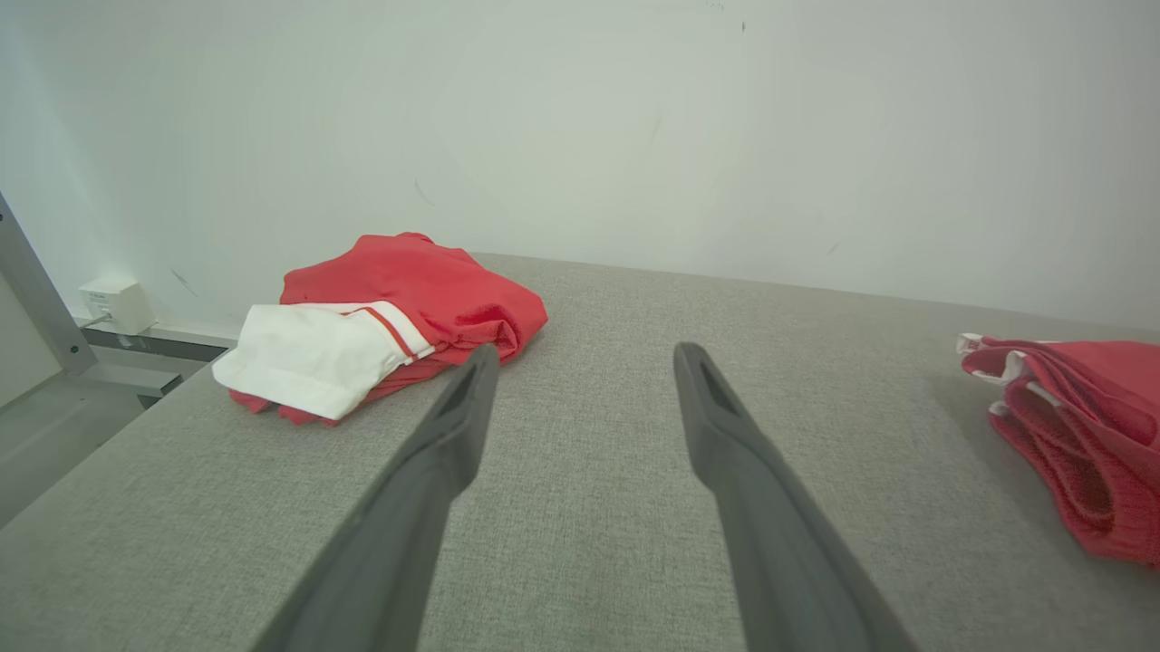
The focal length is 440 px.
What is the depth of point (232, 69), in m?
0.563
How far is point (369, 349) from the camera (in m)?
0.250
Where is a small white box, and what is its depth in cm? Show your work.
Position in the image: (113, 303)
Edges: (111, 275), (122, 335)
Apparent span = sqrt((122 - 111)^2 + (335 - 275)^2) = 61 px
True span ≈ 11.0 cm
Depth = focal length * true span / apparent span = 440 * 11.0 / 61 = 79.3 cm
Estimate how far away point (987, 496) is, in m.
0.229
